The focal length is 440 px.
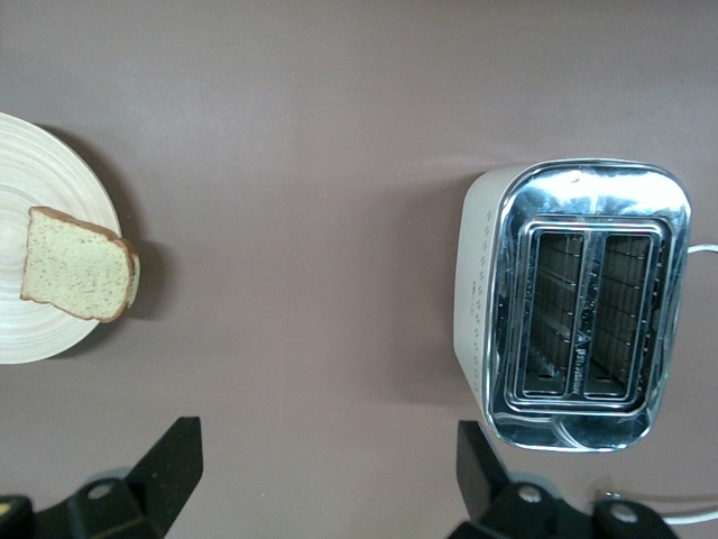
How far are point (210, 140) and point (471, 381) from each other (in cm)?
39.7

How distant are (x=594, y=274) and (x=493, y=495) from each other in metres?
0.286

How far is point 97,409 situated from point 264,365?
23.9 centimetres

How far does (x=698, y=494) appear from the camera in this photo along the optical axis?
56.9cm

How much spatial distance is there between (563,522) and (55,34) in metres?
0.655

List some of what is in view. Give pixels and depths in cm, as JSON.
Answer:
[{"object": "bread", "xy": [73, 275], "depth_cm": 51.4}, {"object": "toaster", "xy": [583, 303], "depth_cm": 35.5}, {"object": "plate", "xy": [45, 199], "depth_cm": 51.5}]

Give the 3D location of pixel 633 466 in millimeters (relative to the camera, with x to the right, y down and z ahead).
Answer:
(357, 257, 566)

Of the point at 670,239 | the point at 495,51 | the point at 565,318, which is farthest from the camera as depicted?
the point at 495,51

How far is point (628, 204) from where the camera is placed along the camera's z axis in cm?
33.4

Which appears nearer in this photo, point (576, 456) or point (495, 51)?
point (495, 51)

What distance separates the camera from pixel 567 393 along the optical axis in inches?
14.63

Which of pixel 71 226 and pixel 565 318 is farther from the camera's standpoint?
pixel 71 226

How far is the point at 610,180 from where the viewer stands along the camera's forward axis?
13.07 inches

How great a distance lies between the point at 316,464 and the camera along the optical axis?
1.898 feet

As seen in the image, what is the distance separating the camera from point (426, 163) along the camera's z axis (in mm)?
506

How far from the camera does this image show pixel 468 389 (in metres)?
0.553

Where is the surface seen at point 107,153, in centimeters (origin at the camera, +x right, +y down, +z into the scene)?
(-30.8, -14.3, 52.0)

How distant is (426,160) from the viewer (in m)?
0.505
